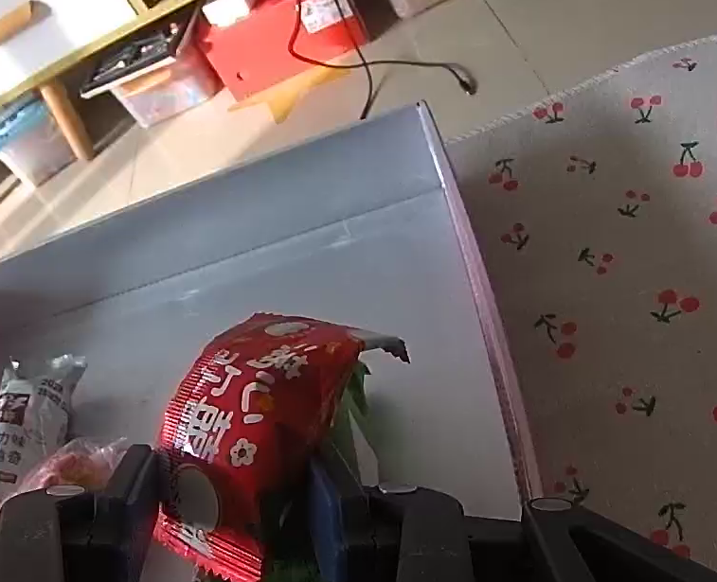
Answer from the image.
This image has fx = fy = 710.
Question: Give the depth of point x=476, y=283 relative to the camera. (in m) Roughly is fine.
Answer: 0.21 m.

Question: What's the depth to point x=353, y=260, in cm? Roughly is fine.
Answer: 28 cm.

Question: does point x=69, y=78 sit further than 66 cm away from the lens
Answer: Yes.

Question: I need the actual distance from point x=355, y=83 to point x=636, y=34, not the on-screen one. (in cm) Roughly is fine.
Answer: 38 cm.

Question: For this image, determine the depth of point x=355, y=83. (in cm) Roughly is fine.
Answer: 94 cm.

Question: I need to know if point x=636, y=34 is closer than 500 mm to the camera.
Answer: No.

